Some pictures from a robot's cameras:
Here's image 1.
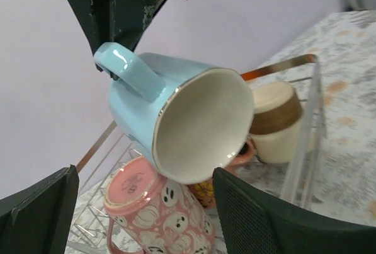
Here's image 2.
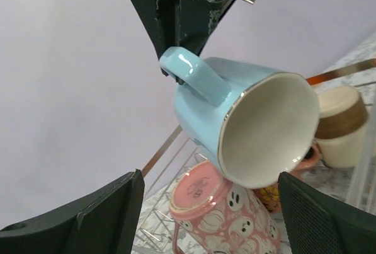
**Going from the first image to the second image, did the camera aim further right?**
no

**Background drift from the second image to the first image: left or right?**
left

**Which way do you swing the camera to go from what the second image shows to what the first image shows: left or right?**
right

